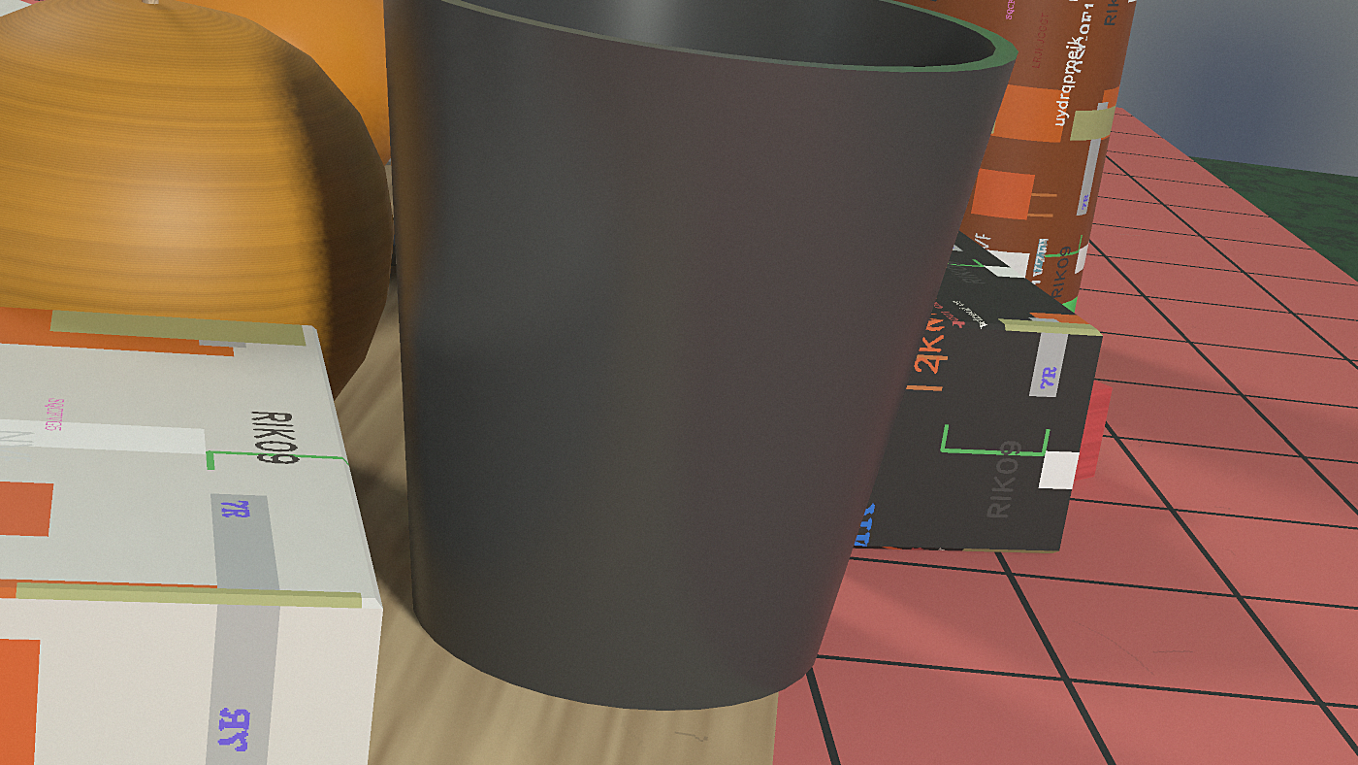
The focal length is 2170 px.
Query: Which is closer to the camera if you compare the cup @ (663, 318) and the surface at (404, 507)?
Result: cup @ (663, 318)
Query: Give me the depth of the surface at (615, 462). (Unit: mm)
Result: 274
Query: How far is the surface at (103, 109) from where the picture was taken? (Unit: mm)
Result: 304
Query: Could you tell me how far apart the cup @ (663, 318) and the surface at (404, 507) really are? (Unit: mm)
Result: 96
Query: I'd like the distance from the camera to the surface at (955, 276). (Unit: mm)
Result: 376
